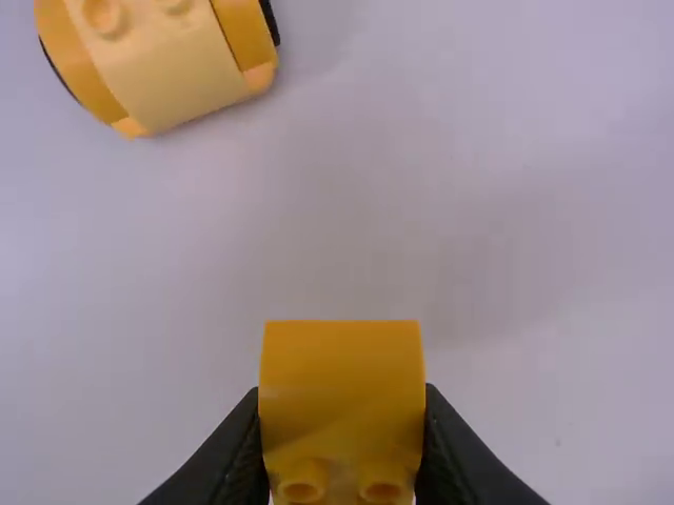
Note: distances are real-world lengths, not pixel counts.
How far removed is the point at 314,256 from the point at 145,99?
7.5cm

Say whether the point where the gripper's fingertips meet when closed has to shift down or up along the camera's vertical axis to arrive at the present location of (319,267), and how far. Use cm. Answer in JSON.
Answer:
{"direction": "up", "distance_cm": 3.1}

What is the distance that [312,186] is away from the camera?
0.482ft

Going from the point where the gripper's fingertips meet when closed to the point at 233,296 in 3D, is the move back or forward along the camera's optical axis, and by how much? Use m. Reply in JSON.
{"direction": "forward", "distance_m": 0.059}

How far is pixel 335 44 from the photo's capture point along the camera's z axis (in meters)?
0.136

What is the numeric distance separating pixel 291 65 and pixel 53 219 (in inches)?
3.81

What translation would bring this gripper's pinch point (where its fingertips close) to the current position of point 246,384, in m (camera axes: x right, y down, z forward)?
(-0.037, 0.016, 0.069)

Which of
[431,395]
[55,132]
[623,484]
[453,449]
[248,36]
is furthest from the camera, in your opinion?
[623,484]

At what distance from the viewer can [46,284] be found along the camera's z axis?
14.6 cm

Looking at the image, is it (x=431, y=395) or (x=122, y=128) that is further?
(x=122, y=128)

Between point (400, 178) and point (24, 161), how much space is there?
0.127 metres

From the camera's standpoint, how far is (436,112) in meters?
0.145

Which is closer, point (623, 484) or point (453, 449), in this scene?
point (453, 449)

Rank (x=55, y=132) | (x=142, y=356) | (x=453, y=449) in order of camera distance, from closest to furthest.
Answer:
1. (x=453, y=449)
2. (x=55, y=132)
3. (x=142, y=356)

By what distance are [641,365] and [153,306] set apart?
207 millimetres

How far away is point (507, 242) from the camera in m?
0.160

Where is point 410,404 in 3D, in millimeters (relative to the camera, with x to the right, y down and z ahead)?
(14, 28, 79)

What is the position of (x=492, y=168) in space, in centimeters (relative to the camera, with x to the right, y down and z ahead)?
(5.7, -3.3, 15.2)

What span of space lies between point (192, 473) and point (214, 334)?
10.2 cm

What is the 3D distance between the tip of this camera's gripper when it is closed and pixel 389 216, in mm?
78

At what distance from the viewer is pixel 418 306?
6.41 inches

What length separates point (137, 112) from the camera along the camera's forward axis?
0.108 metres

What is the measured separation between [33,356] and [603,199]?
225mm

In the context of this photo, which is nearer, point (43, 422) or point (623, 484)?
point (43, 422)

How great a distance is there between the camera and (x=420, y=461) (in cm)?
8.1

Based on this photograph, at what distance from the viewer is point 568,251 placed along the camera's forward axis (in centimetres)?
16.3

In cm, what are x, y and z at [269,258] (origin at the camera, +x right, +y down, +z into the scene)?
(-2.5, 0.0, 15.2)
